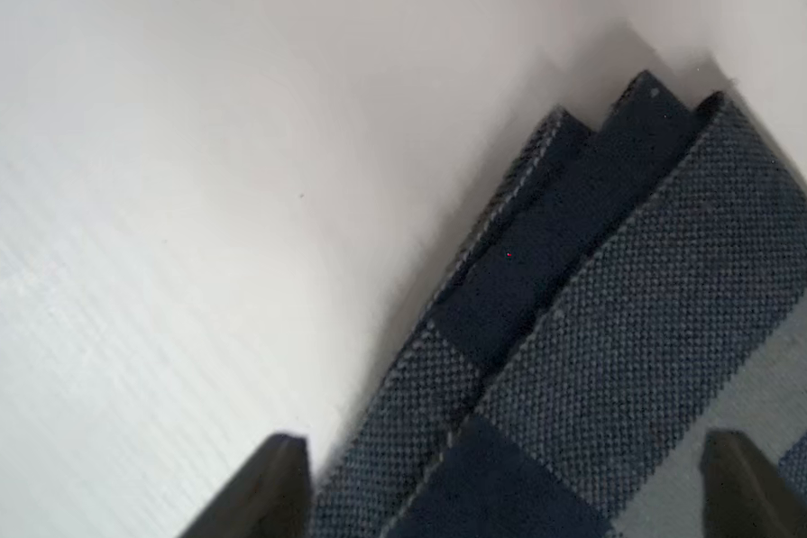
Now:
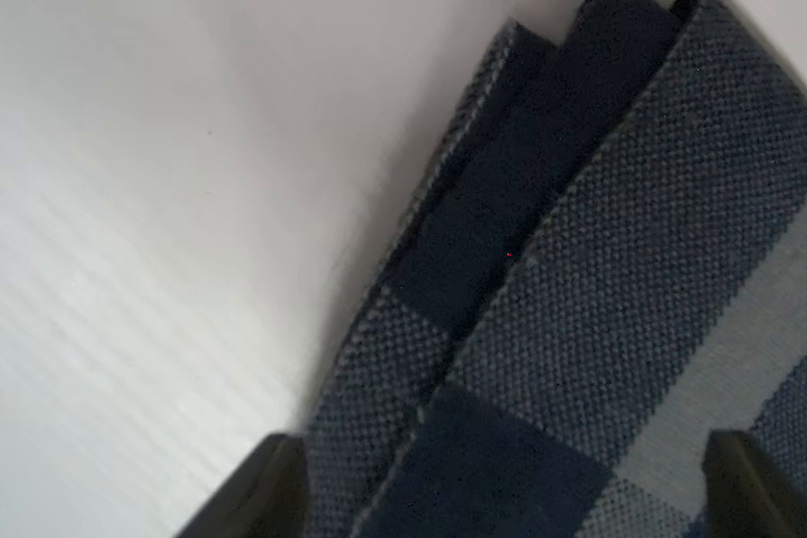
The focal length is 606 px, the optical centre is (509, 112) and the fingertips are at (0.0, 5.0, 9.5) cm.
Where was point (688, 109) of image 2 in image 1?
[704, 198]
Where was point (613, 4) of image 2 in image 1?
[646, 102]
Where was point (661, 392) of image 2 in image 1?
[661, 454]
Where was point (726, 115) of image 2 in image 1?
[737, 207]
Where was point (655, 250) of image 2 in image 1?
[665, 320]
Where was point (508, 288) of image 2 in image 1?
[535, 336]
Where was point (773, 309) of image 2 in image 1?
[769, 391]
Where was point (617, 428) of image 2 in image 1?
[618, 482]
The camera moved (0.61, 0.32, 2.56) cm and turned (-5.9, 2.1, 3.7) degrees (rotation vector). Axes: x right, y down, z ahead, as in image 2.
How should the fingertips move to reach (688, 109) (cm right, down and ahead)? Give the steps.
Same point in image 1: (704, 198)
Lens distortion: small, but non-square pixels can throw off triangulation
Estimated depth ~ 15.1 cm
Right of the camera = (x - centre x) * depth / focal length = (688 - 509) * 15.1 / 606 = 4.5 cm
Down from the camera = (y - centre y) * depth / focal length = (109 - 112) * 15.1 / 606 = -0.1 cm
Offset = (right, down, depth) - fingertips = (4.5, -0.1, 15.1) - (0.0, 5.0, 9.5) = (4.5, -5.1, 5.6) cm
If I closed now, would that point be between the fingertips? no
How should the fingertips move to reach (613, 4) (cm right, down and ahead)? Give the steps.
Same point in image 1: (646, 102)
Lens distortion: small, but non-square pixels can throw off triangulation
Estimated depth ~ 14.8 cm
Right of the camera = (x - centre x) * depth / focal length = (613 - 509) * 14.8 / 606 = 2.5 cm
Down from the camera = (y - centre y) * depth / focal length = (4 - 112) * 14.8 / 606 = -2.6 cm
Offset = (right, down, depth) - fingertips = (2.5, -2.6, 14.8) - (0.0, 5.0, 9.5) = (2.5, -7.6, 5.3) cm
If I closed now, would that point be between the fingertips? no
